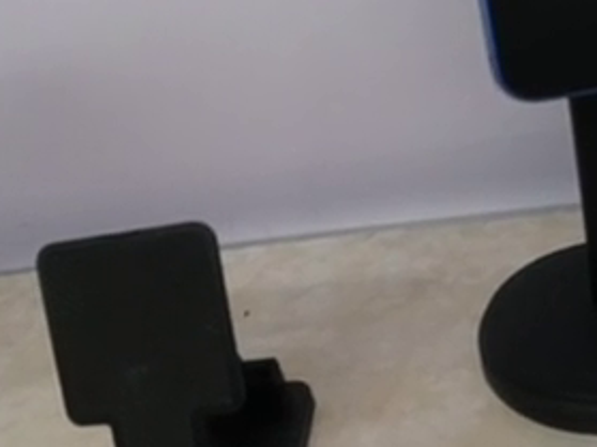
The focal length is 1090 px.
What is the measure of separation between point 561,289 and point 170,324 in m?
0.18

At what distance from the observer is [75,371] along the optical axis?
1.251ft

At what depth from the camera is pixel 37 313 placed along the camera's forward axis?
58.1cm

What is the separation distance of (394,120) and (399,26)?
0.05 m

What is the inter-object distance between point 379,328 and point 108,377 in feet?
0.51

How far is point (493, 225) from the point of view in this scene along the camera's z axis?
54.4 centimetres

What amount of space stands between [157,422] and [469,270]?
0.20 meters

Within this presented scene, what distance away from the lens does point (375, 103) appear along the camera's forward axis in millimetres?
560

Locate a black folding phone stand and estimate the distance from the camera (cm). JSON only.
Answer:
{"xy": [182, 407], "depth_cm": 37.4}

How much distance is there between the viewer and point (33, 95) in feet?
1.95

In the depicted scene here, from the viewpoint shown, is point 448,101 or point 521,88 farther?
point 448,101

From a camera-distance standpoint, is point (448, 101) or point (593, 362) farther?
point (448, 101)

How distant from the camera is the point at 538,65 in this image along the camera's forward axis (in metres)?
0.31

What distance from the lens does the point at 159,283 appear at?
0.37 m

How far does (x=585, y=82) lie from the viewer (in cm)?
31.2

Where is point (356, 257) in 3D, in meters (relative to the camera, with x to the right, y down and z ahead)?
(0.029, 0.017, 0.551)

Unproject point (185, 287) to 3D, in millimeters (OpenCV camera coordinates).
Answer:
(-38, 22, 367)

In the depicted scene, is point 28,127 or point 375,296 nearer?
point 375,296
